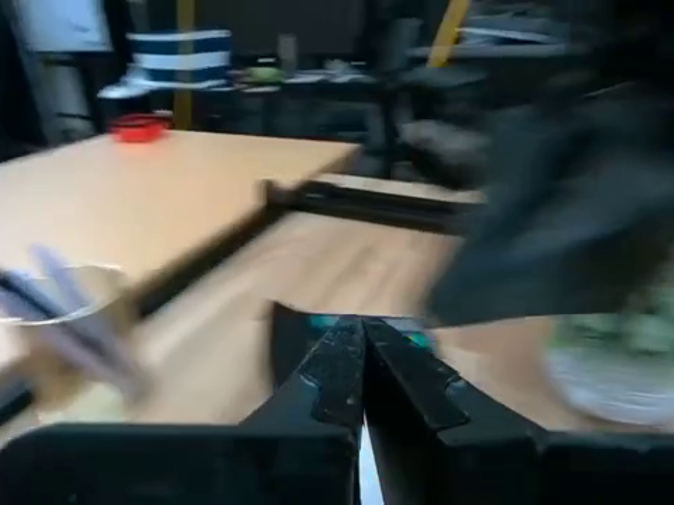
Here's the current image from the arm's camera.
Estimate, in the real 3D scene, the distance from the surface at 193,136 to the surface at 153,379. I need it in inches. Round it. Somewhere around 38 in.
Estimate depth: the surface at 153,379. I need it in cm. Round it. It's 36 cm away.
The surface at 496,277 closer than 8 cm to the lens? No.
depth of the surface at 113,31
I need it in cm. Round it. Roughly 325 cm from the viewpoint.
